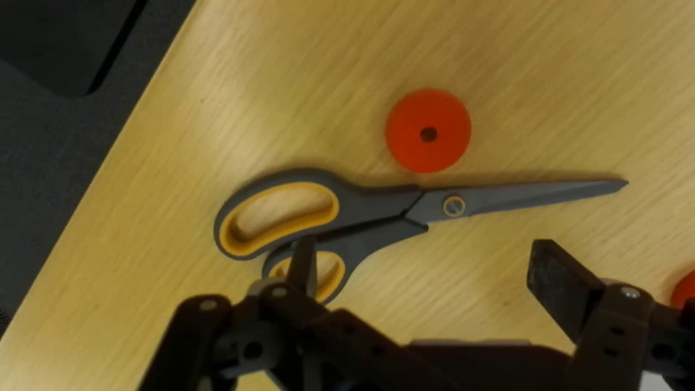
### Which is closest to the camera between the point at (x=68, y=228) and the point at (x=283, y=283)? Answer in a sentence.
Measured from the camera, the closer of the point at (x=68, y=228) and the point at (x=283, y=283) is the point at (x=283, y=283).

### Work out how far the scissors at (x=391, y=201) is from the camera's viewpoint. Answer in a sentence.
From the lens, the scissors at (x=391, y=201) is about 19.1 centimeters away.

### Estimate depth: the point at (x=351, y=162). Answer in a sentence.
The point at (x=351, y=162) lies at roughly 19.3 centimeters from the camera.

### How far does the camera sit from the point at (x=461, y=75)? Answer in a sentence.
Seen from the camera, the point at (x=461, y=75) lies at a depth of 17.5 centimeters.

